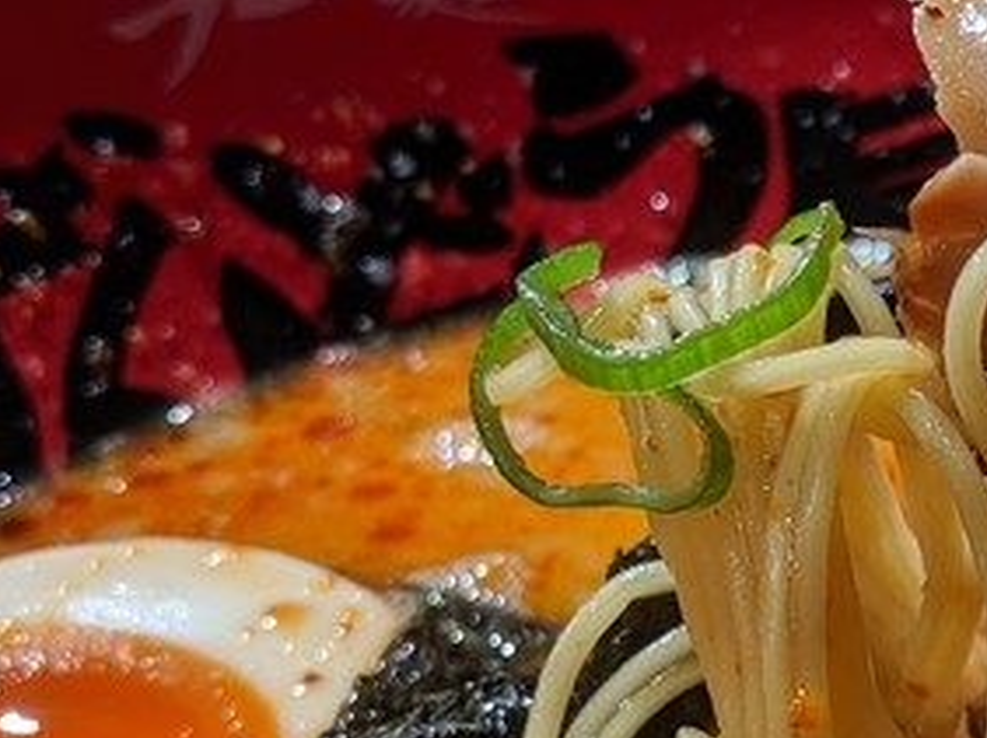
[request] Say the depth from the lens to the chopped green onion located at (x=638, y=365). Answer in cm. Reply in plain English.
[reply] I'd say 25.0 cm.
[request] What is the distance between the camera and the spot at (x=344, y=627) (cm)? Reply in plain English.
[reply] I'd estimate 31.7 cm.
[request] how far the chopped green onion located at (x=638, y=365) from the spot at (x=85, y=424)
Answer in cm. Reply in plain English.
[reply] Straight line: 11.0 cm.
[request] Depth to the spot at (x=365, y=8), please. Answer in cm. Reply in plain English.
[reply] Maybe 36.1 cm.
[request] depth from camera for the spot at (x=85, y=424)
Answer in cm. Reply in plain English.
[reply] About 34.5 cm from the camera.
